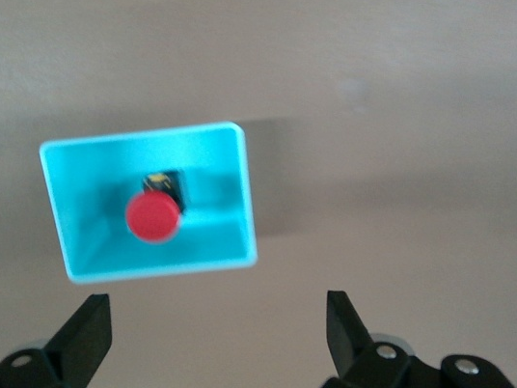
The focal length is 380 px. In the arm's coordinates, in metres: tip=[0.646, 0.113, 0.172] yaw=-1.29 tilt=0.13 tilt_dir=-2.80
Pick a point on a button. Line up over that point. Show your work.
Button: pixel (153, 215)
Spot straight below the gripper: (230, 186)
Offset right in the image ≈ -0.052 m
Offset up in the image ≈ 0.003 m
Image right, in the arm's axes = (cos(yaw), sin(yaw)) = (cos(-1.29), sin(-1.29)) = (0.277, -0.961)
Image up, in the arm's axes = (-sin(yaw), cos(yaw)) = (0.961, 0.277)
Move = offset right * image right + offset up * image up = -0.052 * (0.277, -0.961) + 0.003 * (0.961, 0.277) = (-0.012, 0.051) m
New position = tip + move = (0.646, 0.113) + (-0.012, 0.051) = (0.634, 0.164) m
Length of the move = sqrt((-0.012)^2 + 0.051^2) = 0.052 m
Already lined up (within 0.02 m)? 0.052 >= 0.02, so no
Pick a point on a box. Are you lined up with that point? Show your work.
Box: pixel (223, 185)
Spot straight below the gripper: (230, 186)
Offset right in the image ≈ -0.006 m
Offset up in the image ≈ 0.001 m
Image right, in the arm's axes = (cos(yaw), sin(yaw)) = (cos(-1.29), sin(-1.29)) = (0.277, -0.961)
Image up, in the arm's axes = (-sin(yaw), cos(yaw)) = (0.961, 0.277)
Move = offset right * image right + offset up * image up = -0.006 * (0.277, -0.961) + 0.001 * (0.961, 0.277) = (-0.001, 0.006) m
New position = tip + move = (0.646, 0.113) + (-0.001, 0.006) = (0.645, 0.119) m
Length of the move = sqrt((-0.001)^2 + 0.006^2) = 0.006 m
Lined up (within 0.02 m)? 0.006 < 0.02, so yes
